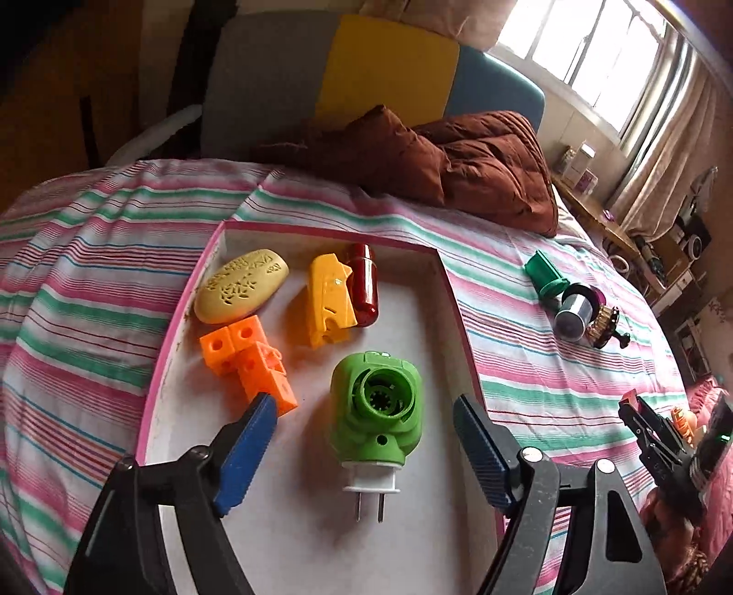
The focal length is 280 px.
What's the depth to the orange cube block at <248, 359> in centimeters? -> about 14.6 centimeters
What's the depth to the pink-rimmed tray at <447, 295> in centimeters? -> about 21.2 centimeters
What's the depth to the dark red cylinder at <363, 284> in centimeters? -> about 19.7 centimeters
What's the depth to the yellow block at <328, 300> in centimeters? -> about 18.0 centimeters
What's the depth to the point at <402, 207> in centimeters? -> about 31.9 centimeters
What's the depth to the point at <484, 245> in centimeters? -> about 33.6 centimeters
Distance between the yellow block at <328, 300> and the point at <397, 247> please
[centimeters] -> about 8.8 centimeters
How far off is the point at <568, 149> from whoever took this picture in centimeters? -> about 91.3 centimeters
